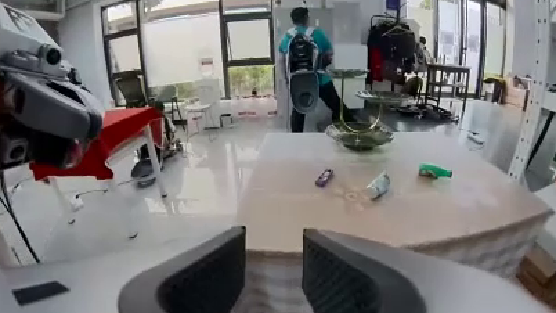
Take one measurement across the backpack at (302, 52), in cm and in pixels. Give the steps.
Real size: about 42.4 cm
Opposite edges: (302, 32), (302, 71)
Size in pixels = 71 - 32 = 39 px
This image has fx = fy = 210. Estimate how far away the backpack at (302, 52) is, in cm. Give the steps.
Depth = focal length * real size / size in pixels = 210 * 42.4 / 39 = 228.3 cm
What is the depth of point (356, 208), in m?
0.422
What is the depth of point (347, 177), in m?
0.539
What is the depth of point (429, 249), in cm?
30.0
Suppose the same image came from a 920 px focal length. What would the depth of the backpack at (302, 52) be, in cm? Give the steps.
Depth = focal length * real size / size in pixels = 920 * 42.4 / 39 = 1000.2 cm
